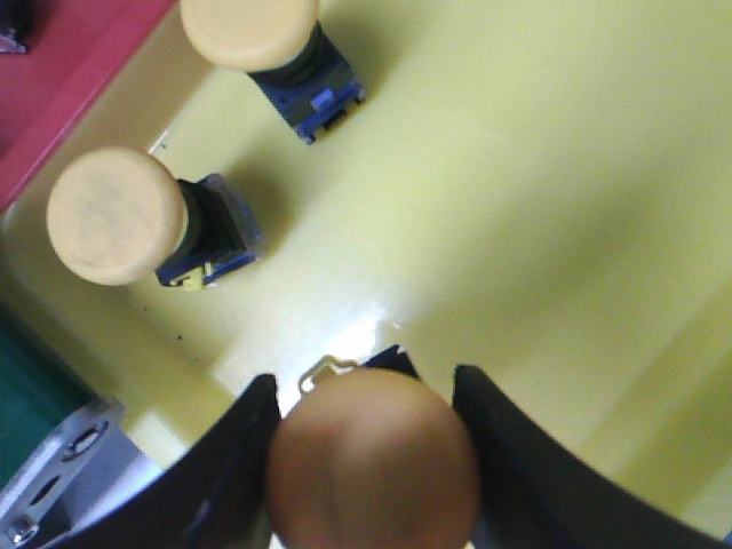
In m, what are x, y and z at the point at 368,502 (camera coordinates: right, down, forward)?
(0.001, 0.036, 0.086)

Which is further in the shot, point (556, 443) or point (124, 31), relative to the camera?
point (124, 31)

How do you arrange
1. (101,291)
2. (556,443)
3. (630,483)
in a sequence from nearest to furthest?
(556,443)
(630,483)
(101,291)

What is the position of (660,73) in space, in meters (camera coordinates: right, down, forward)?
(0.107, -0.067, 0.203)

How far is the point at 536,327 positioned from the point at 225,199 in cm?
12.2

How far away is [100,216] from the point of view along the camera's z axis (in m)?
0.15

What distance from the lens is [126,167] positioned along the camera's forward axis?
0.15 metres

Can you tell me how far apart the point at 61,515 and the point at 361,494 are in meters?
0.19

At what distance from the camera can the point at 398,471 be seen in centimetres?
8.7

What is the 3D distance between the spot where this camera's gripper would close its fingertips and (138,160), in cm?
9.7

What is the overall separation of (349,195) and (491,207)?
0.05 metres

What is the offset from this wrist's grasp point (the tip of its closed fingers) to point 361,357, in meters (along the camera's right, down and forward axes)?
(-0.003, 0.005, 0.099)

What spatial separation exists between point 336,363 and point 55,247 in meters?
0.10

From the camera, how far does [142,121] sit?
22.4 centimetres

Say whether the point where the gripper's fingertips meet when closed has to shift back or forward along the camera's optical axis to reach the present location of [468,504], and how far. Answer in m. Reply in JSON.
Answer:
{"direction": "back", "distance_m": 0.026}

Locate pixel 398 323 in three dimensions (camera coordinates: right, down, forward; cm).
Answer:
(1.4, 2.3, 21.4)

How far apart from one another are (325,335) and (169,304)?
0.07 meters

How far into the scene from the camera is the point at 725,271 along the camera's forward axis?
196 millimetres

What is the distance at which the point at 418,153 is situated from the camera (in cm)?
21.7

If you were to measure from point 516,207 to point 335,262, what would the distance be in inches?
2.81

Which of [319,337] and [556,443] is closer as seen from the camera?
[556,443]

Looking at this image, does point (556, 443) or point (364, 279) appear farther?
point (364, 279)

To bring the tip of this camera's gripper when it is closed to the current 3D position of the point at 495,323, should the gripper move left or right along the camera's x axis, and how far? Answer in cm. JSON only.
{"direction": "right", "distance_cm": 4.6}

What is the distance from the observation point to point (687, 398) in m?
0.19

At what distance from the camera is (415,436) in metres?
0.09

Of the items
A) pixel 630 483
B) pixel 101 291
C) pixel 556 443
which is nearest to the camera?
pixel 556 443

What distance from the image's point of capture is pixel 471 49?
0.22 metres
